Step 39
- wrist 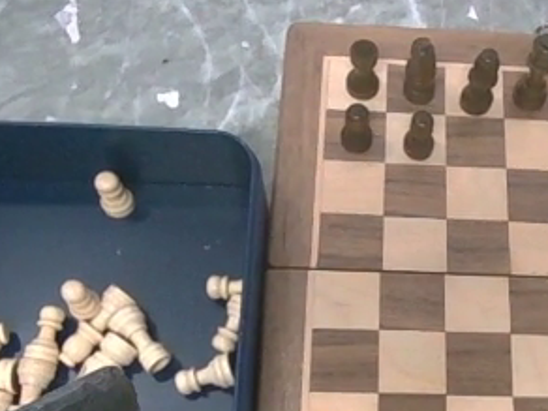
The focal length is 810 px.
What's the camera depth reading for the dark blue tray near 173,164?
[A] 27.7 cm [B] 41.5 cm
B
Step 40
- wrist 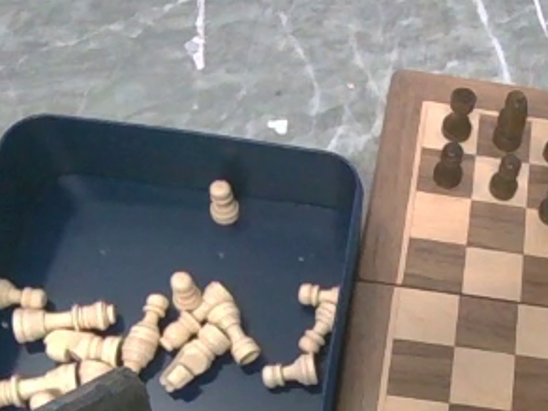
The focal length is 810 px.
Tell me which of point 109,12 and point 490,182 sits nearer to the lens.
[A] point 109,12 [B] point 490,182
B
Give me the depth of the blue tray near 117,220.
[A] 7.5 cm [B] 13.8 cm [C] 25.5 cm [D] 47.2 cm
D
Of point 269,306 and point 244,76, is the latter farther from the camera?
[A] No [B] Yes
B
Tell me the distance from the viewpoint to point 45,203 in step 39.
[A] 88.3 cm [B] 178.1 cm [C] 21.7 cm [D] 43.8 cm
D
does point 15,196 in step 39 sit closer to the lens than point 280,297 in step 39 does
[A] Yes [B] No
B
